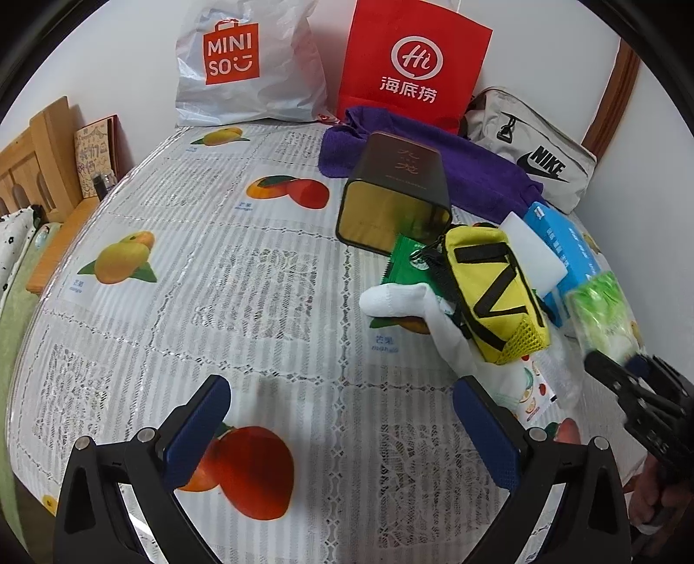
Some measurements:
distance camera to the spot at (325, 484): 11.5 centimetres.
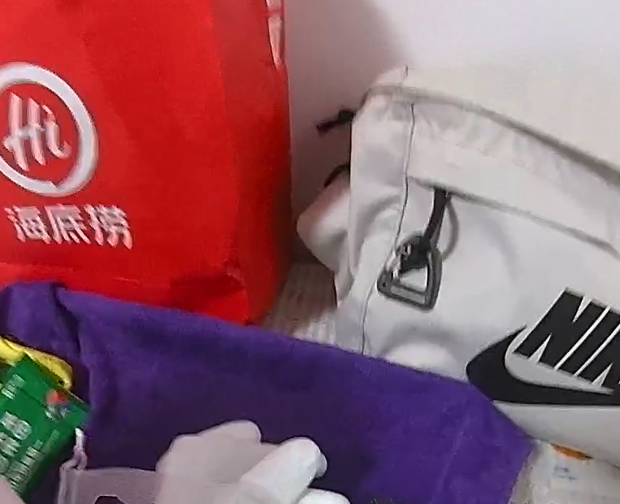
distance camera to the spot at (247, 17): 24.0 centimetres.
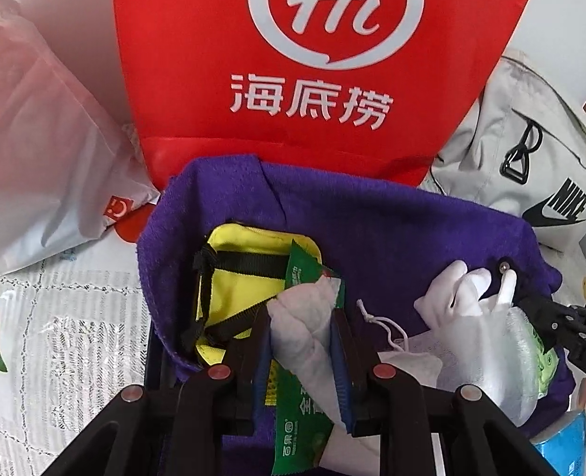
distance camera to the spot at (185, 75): 13.4 centimetres.
